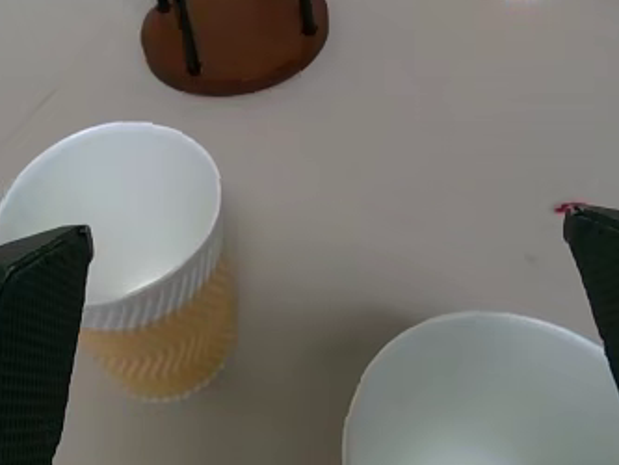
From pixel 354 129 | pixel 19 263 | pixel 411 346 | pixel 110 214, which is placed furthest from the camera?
pixel 354 129

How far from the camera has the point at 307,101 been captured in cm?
34.9

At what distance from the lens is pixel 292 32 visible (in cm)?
36.4

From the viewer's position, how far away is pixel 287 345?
0.922ft

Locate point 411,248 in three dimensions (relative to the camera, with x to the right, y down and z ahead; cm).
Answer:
(4.0, 0.6, 30.1)

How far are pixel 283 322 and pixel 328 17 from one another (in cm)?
17.5

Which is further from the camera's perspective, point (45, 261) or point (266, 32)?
point (266, 32)

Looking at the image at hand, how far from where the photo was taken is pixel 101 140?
0.231 meters

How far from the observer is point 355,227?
0.308 meters

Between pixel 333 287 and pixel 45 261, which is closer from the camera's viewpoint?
pixel 45 261

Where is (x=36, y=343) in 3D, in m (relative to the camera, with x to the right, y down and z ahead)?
(-0.031, 0.013, 0.083)

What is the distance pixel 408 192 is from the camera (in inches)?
12.45

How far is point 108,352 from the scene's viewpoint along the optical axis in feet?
0.732

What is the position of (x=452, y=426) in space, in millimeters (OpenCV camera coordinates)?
(40, 54, 217)

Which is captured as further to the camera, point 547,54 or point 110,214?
point 547,54

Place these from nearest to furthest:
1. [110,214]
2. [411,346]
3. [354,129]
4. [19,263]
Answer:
[19,263]
[411,346]
[110,214]
[354,129]

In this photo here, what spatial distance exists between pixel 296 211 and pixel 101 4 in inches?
7.27

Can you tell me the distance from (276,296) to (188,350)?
0.062m

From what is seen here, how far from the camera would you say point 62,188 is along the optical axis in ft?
0.768

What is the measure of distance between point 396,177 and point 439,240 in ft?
0.118

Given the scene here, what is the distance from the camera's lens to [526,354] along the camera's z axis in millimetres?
185

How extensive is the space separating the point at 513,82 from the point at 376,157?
0.253 feet

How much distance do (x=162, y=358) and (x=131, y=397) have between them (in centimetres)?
5.0
